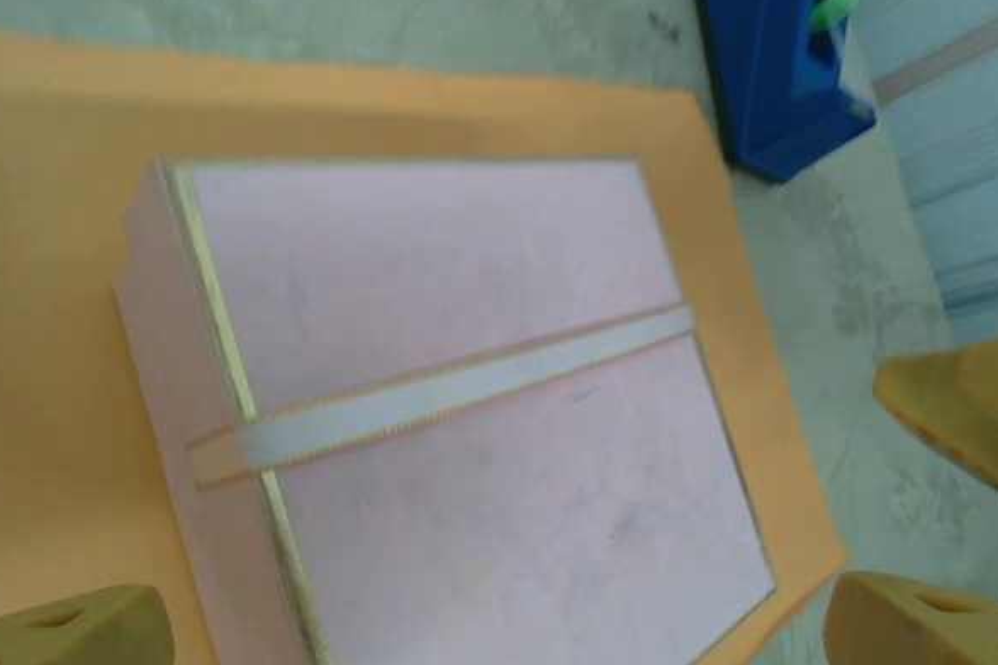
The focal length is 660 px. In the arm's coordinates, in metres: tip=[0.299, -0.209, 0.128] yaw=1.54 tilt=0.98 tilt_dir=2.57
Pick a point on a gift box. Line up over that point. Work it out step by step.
Gift box: at (460, 506)
Spot straight below the gripper: (351, 602)
Error right in the image ≈ 0.024 m
Error up in the image ≈ 0.020 m
Image right, in the arm's axes = (cos(yaw), sin(yaw)) = (cos(1.54), sin(1.54)) = (0.031, 1.000)
Image up, in the arm's axes = (-sin(yaw), cos(yaw)) = (-1.000, 0.031)
Move = error right · image right + error up · image up = 0.024 · (0.031, 1.000) + 0.020 · (-1.000, 0.031) = (-0.019, 0.025) m
Target = tip + move = (0.299, -0.209) + (-0.019, 0.025) = (0.280, -0.184) m
Distance to move = √((-0.019)² + 0.025²) = 0.031 m
Lined up to begin with (within 0.02 m)? 0.031 ≥ 0.02, so no
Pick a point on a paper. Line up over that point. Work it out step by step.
Paper: at (51, 268)
Spot straight below the gripper: (351, 602)
Error right in the image ≈ -0.058 m
Error up in the image ≈ 0.079 m
Image right, in the arm's axes = (cos(yaw), sin(yaw)) = (cos(1.54), sin(1.54)) = (0.031, 1.000)
Image up, in the arm's axes = (-sin(yaw), cos(yaw)) = (-1.000, 0.031)
Move = error right · image right + error up · image up = -0.058 · (0.031, 1.000) + 0.079 · (-1.000, 0.031) = (-0.081, -0.056) m
Target = tip + move = (0.299, -0.209) + (-0.081, -0.056) = (0.218, -0.265) m
Distance to move = √((-0.081)² + (-0.056)²) = 0.098 m
Lined up to begin with (within 0.02 m)? 0.098 ≥ 0.02, so no
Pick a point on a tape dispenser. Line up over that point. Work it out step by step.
Tape dispenser: at (781, 65)
Spot straight below the gripper: (351, 602)
Error right in the image ≈ 0.248 m
Error up in the image ≈ 0.283 m
Image right, in the arm's axes = (cos(yaw), sin(yaw)) = (cos(1.54), sin(1.54)) = (0.031, 1.000)
Image up, in the arm's axes = (-sin(yaw), cos(yaw)) = (-1.000, 0.031)
Move = error right · image right + error up · image up = 0.248 · (0.031, 1.000) + 0.283 · (-1.000, 0.031) = (-0.275, 0.257) m
Target = tip + move = (0.299, -0.209) + (-0.275, 0.257) = (0.024, 0.048) m
Distance to move = √((-0.275)² + 0.257²) = 0.376 m
Lined up to begin with (within 0.02 m)? 0.376 ≥ 0.02, so no
